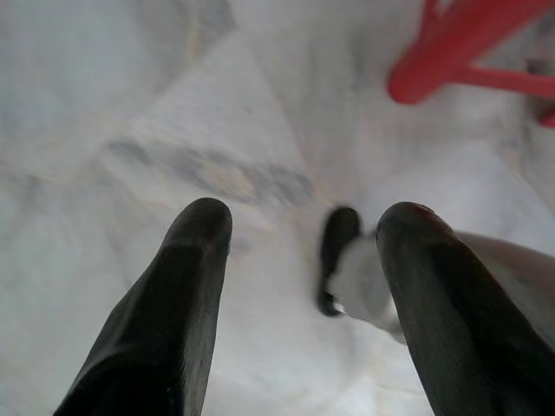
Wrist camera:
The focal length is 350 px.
Question: Guess how far pixel (189, 20) is from the lens.
A: 124.7 cm
B: 64.1 cm
C: 33.0 cm
D: 17.0 cm
Answer: B

Question: Pixel (296, 227) and pixel (189, 20): distance?
A: 43.3 cm
B: 156.5 cm
C: 82.4 cm
Answer: A

Question: How much distance separates the camera from pixel (296, 227)?
A: 101.7 cm
B: 63.2 cm
Answer: B

Question: Kindly provide the distance between pixel (183, 175) and pixel (268, 321).
A: 12.3 cm
B: 19.5 cm
C: 30.9 cm
Answer: C

Question: What is the depth value of pixel (268, 321)?
A: 137.1 cm
B: 642.4 cm
C: 296.8 cm
D: 63.3 cm
Answer: D

Question: Camera-to-pixel (303, 286) range?
A: 63.2 cm
B: 42.8 cm
Answer: A

